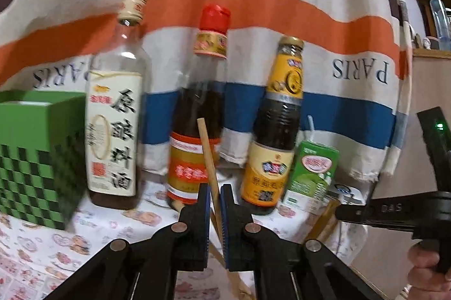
[request] What distance is there between the white label at column 116, row 129 and the red cap at column 215, row 19? Reply in plain English.
[reply] The distance is about 16.6 centimeters.
[request] How wide is the yellow label at column 268, row 175 from the gripper's point of view? Reply in plain English.
[reply] About 5.8 centimeters, judging by the image.
[request] Distance, the yellow label at column 268, row 175 to the small green drink carton at column 311, row 174? Reply in plain English.
[reply] They're about 8.7 centimeters apart.
[request] Identify the one closer to the camera: the red cap at column 215, row 19 or the small green drink carton at column 311, row 174. Reply in plain English.
[reply] The closer one is the red cap.
[request] Need depth of the white label at column 116, row 129 from the camera. Reply in plain English.
[reply] Close to 18.9 centimeters.
